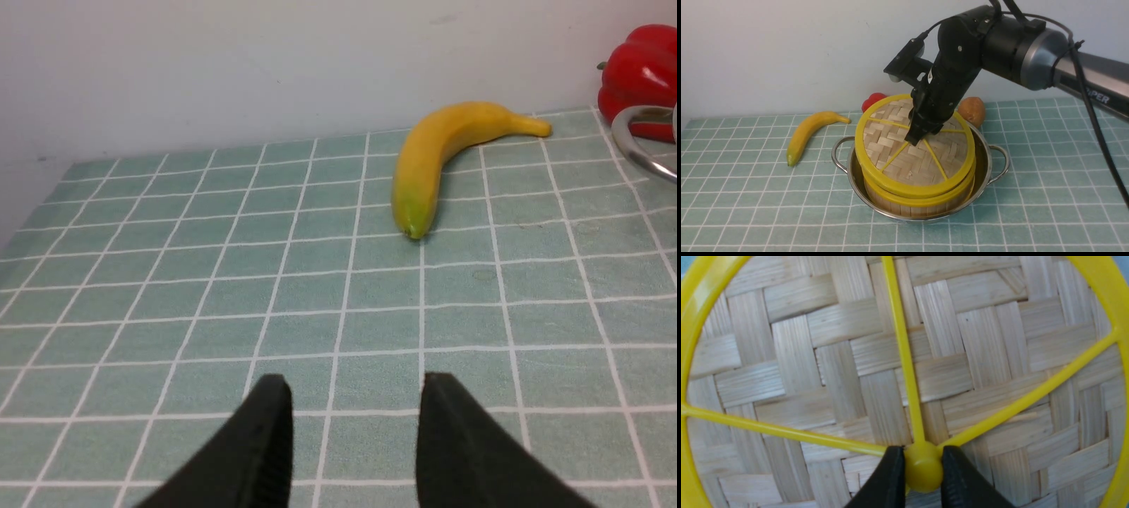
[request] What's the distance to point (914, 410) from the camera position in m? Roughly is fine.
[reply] 0.13 meters.
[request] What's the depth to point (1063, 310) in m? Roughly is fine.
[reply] 0.13 meters.
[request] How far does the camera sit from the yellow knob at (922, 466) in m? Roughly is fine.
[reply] 0.11 meters.
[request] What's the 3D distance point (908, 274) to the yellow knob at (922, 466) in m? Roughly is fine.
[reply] 0.07 meters.
